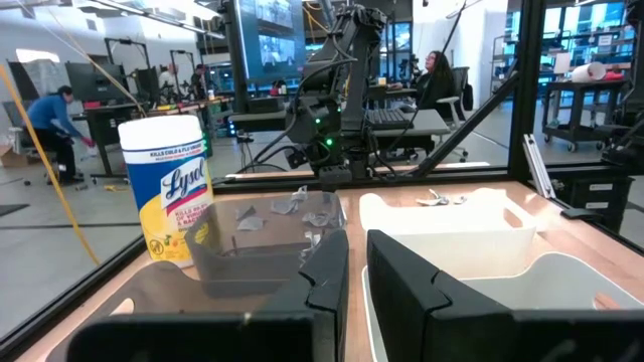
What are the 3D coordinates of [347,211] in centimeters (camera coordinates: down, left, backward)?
(5.3, -4.4, -63.1)

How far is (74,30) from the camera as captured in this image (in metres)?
4.216

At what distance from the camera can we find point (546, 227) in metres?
0.513

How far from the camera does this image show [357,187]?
2.488 feet

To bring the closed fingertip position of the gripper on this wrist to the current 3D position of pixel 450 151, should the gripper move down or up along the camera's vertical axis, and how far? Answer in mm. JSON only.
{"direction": "up", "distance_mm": 94}

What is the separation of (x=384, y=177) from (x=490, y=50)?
13.223 feet

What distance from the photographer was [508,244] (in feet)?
1.189

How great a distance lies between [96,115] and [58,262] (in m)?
2.332

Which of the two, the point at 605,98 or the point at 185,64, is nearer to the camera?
the point at 605,98

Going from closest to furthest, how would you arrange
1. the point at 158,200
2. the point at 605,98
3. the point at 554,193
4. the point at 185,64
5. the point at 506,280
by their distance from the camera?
the point at 506,280, the point at 158,200, the point at 554,193, the point at 605,98, the point at 185,64

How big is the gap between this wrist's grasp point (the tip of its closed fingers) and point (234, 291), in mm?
327

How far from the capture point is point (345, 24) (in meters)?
0.659

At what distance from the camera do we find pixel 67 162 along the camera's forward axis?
3.786 m

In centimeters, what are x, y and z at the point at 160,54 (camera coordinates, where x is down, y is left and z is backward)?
(-188.1, 238.2, -468.6)

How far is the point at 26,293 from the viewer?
1.969 m

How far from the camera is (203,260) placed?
38.7 centimetres

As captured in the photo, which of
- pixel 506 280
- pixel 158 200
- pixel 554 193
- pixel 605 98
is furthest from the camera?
pixel 605 98

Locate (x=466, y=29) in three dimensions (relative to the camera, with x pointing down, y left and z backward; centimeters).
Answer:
(-191.0, -174.6, -398.4)

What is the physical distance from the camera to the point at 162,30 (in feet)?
15.299

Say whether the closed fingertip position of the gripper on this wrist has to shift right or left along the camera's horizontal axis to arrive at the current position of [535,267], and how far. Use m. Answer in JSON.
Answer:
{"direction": "right", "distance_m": 0.184}

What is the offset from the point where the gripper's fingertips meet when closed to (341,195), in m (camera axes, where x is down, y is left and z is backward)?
(0.006, -0.027, -0.612)

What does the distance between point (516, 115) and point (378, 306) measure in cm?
73.1

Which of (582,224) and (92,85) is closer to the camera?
(582,224)

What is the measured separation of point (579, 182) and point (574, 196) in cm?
3.1

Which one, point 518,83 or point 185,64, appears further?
point 185,64

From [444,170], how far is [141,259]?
2.155ft

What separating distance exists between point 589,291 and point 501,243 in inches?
4.03
